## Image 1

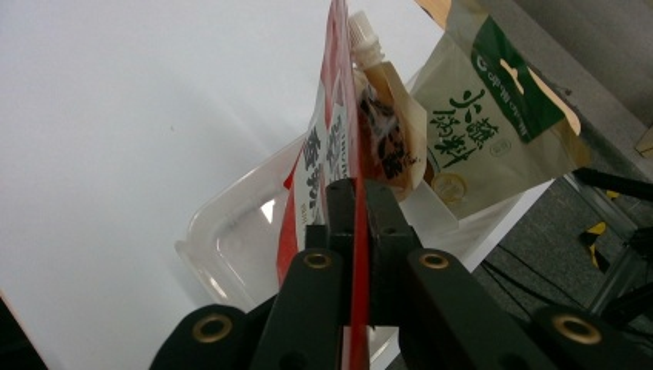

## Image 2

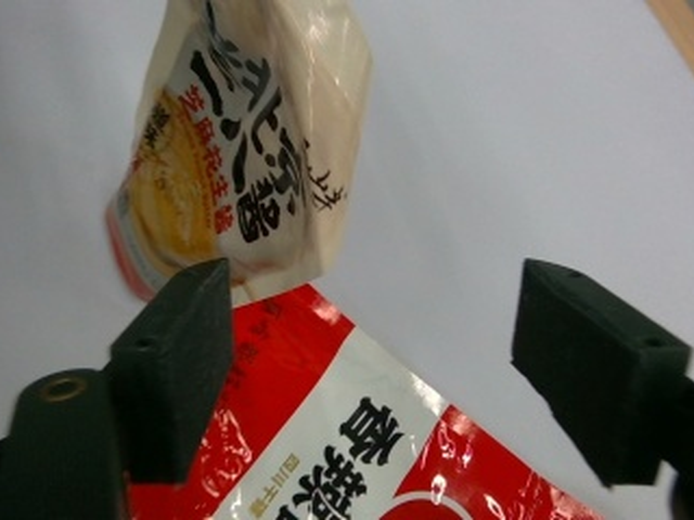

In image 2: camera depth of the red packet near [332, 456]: 194 mm.
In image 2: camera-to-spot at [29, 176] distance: 212 mm.
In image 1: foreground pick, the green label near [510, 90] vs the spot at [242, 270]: The green label near [510, 90].
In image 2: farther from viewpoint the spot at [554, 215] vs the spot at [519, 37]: The spot at [519, 37].
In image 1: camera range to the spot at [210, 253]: 276 mm.
